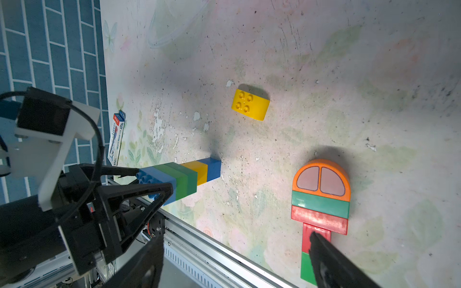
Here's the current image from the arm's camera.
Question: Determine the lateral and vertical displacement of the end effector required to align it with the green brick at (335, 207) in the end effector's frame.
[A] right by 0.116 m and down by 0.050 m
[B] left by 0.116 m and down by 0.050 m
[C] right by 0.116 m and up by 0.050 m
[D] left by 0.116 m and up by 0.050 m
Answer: A

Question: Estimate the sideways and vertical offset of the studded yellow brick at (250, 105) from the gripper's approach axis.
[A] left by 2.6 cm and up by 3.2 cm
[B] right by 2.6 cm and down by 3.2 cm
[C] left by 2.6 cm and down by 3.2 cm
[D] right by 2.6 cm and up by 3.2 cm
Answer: D

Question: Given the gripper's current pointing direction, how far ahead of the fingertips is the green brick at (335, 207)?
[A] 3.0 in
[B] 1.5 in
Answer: A

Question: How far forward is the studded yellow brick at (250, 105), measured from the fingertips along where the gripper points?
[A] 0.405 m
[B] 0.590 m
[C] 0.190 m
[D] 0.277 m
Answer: C

